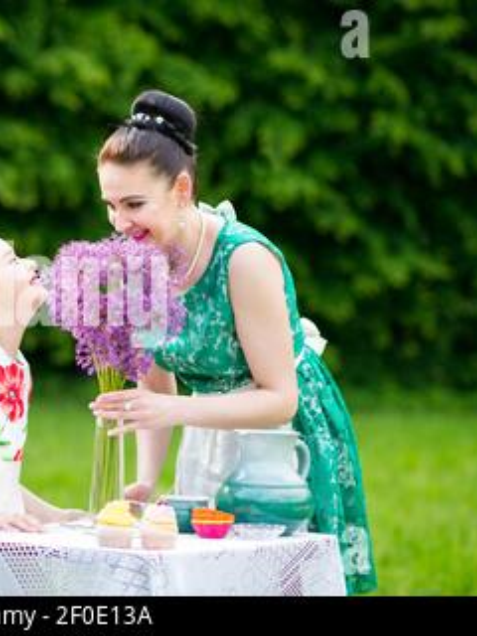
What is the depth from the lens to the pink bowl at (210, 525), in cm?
308.6
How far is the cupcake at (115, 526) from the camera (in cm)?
295.6
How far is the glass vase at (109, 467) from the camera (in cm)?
318.2
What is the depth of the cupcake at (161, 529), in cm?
292.6
